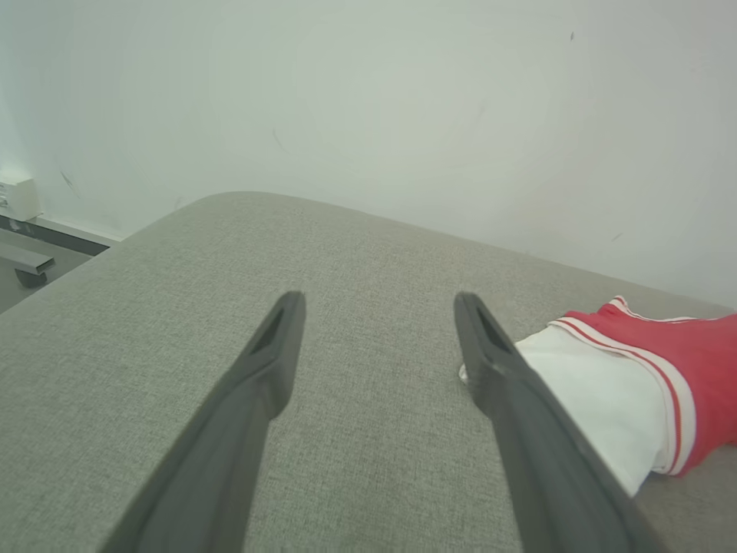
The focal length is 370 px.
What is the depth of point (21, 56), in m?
0.641
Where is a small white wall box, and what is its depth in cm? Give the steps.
Position in the image: (12, 194)
Opposite edges: (5, 169), (22, 221)
Span in pixels = sqrt((22 - 5)**2 + (221 - 169)**2) = 55 px
Actual span ~ 11.6 cm
Depth = focal length * actual span / span in pixels = 370 * 11.6 / 55 = 78.0 cm
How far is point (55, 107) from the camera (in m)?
0.678
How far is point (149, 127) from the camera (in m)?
0.659
